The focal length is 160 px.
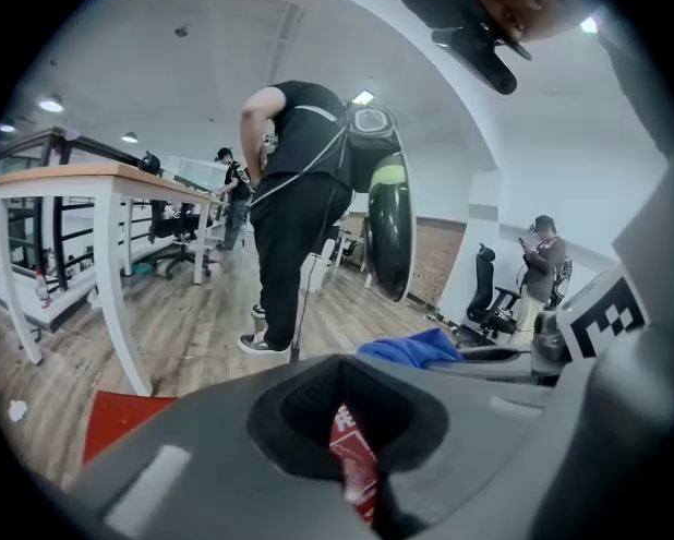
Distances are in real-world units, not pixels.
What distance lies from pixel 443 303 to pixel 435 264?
2.134 ft

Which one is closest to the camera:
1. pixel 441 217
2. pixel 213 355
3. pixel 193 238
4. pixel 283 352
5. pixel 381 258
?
pixel 381 258

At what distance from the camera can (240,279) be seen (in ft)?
5.13

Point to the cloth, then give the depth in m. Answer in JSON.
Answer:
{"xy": [409, 347], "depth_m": 0.154}

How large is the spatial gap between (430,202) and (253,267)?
2.85m

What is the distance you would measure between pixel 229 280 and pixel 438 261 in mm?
2734

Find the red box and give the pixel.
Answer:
[354, 460]

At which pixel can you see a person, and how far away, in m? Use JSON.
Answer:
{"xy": [295, 189], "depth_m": 0.488}

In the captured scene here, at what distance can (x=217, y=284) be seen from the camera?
1.31 m

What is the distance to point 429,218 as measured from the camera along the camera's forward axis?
7.925 feet

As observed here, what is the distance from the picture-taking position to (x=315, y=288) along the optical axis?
73.11 inches

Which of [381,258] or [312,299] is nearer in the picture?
[381,258]

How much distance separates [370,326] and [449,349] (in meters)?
1.34

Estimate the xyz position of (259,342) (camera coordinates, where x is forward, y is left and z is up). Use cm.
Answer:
(76.2, 40.2, -37.0)

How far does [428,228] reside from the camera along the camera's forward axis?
2484 millimetres

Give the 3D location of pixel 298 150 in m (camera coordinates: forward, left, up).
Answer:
(0.467, 0.128, 0.395)

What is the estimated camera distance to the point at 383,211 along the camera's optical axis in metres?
0.39

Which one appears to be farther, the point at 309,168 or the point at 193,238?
the point at 193,238

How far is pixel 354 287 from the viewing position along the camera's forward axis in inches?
96.11

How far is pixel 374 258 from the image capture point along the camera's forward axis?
41.7cm
